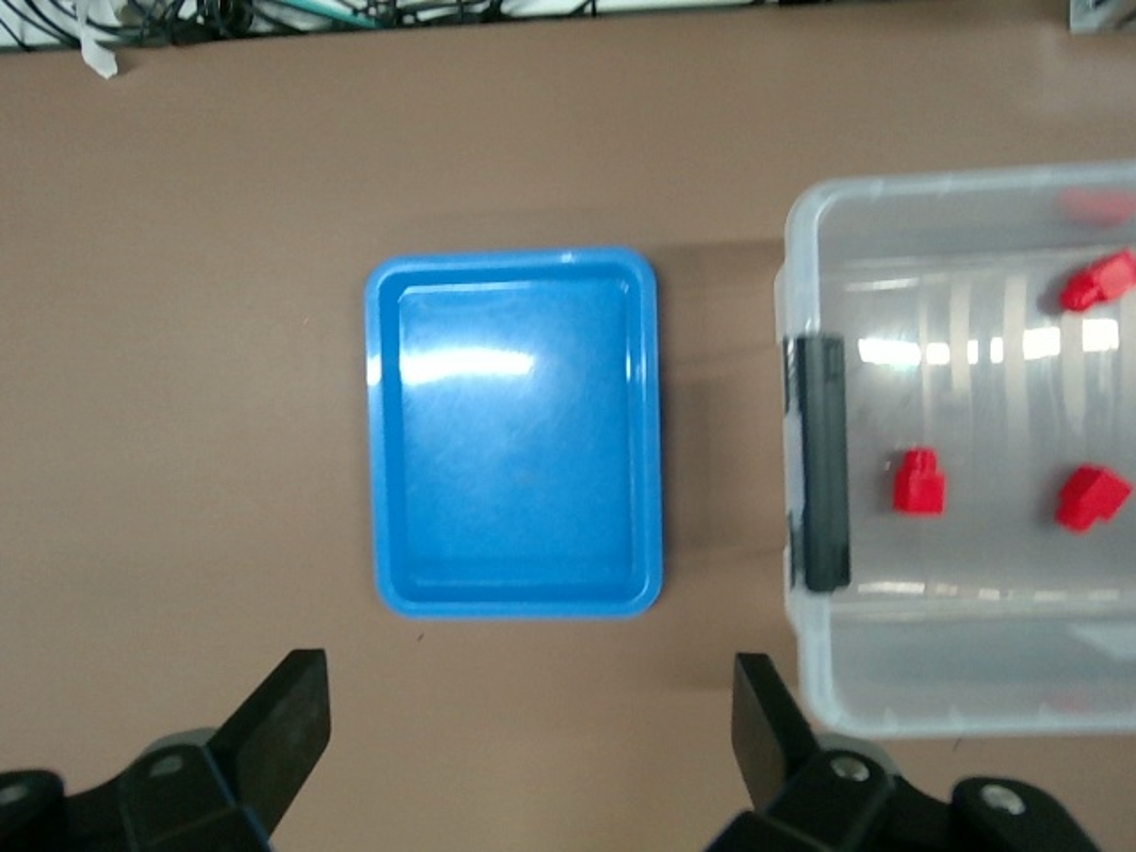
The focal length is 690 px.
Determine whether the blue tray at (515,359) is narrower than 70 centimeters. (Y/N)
Y.
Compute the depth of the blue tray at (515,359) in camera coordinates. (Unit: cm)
64.8 centimeters, roughly.
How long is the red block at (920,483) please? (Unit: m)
Around 0.057 meters long.
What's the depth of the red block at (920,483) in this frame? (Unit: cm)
The red block at (920,483) sits about 59.6 centimeters away.
